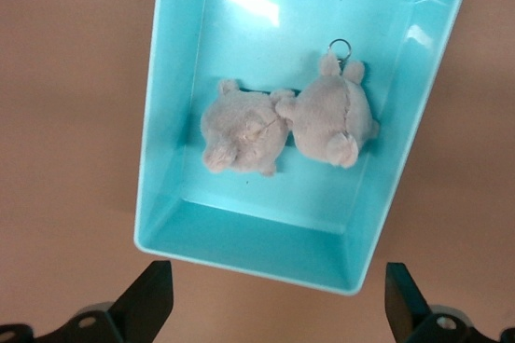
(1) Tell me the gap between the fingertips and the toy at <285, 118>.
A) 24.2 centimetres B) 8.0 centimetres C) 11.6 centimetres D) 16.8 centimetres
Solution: A)
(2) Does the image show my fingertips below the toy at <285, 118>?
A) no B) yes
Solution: B)
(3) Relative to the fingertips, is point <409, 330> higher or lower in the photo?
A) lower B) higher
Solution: A)
